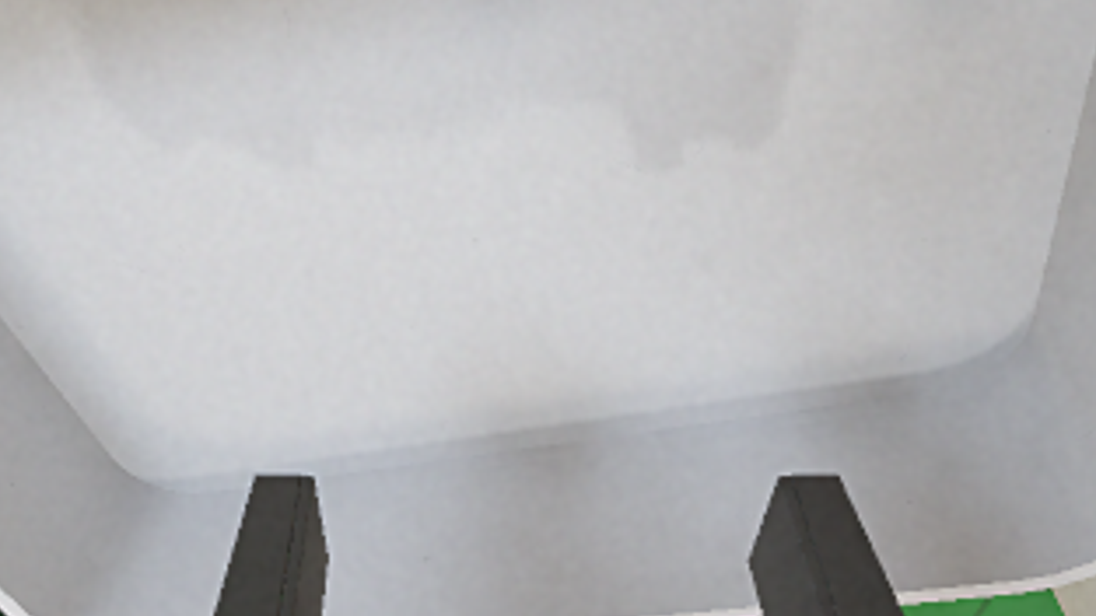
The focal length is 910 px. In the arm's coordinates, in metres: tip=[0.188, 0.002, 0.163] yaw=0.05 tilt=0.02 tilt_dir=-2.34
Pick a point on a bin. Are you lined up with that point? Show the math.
Bin: pixel (537, 145)
Where the gripper would land: (520, 189)
Gap right in the image: about 0.002 m
Gap up in the image: about 0.010 m
Image right, in the arm's axes = (cos(yaw), sin(yaw)) = (cos(0.05), sin(0.05)) = (0.999, 0.050)
Image up, in the arm's axes = (-sin(yaw), cos(yaw)) = (-0.050, 0.999)
Move = gap right * image right + gap up * image up = 0.002 * (0.999, 0.050) + 0.010 * (-0.050, 0.999) = (0.001, 0.010) m
New position = tip + move = (0.188, 0.002) + (0.001, 0.010) = (0.189, 0.012) m
Distance to move = sqrt(0.001^2 + 0.010^2) = 0.010 m
Lined up (within 0.02 m)? 0.010 < 0.02, so yes
